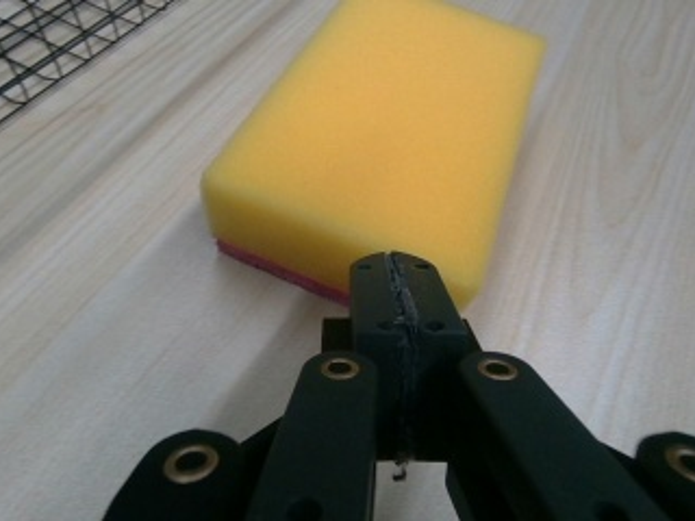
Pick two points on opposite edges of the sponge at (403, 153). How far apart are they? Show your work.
Real size ≈ 7.1 cm
Edge pixels: (253, 115), (507, 180)
Apparent size = √((507 - 253)² + (180 - 115)²) = 262 px
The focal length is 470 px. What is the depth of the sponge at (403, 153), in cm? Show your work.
Distance = focal length × real size / apparent size = 470 × 7.1 / 262 = 12.7 cm
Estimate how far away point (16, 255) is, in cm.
12.8
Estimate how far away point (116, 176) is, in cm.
14.5
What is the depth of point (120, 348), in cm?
12.0
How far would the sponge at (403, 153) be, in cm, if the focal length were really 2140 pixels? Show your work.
Distance = focal length × real size / apparent size = 2140 × 7.1 / 262 = 58.0 cm
